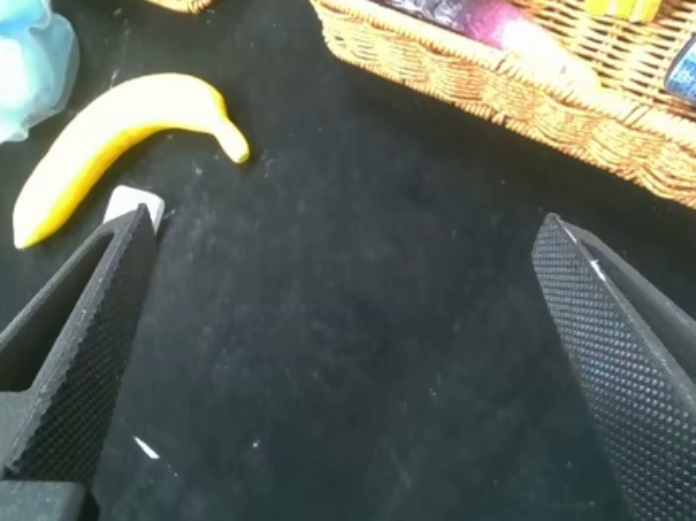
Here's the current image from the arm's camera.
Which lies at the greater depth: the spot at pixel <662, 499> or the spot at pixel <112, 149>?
spot at pixel <112, 149>
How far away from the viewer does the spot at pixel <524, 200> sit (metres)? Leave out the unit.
0.280
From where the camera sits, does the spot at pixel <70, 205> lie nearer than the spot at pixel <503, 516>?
no
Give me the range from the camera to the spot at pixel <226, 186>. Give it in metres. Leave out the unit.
0.334
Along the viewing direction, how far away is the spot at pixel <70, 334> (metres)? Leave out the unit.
0.084
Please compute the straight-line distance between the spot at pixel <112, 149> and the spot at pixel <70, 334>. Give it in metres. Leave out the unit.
0.297
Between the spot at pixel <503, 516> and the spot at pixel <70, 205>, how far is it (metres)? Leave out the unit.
0.327
